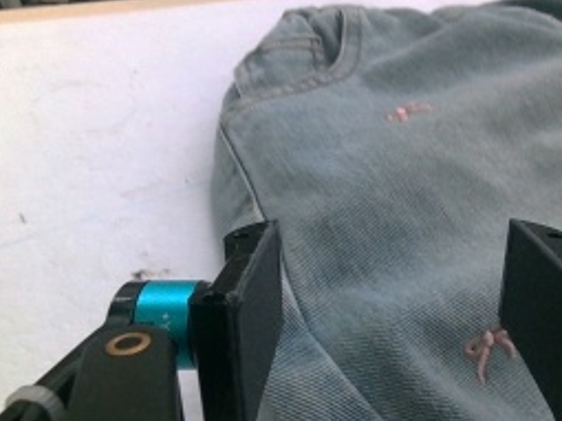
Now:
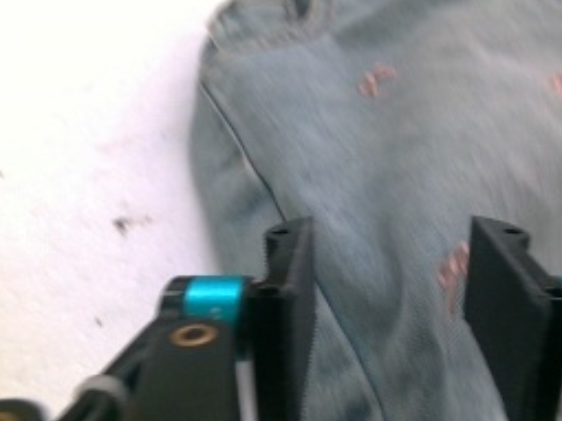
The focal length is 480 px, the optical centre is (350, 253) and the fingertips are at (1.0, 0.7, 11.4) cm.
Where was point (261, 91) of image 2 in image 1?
[277, 138]
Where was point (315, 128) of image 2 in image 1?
[335, 163]
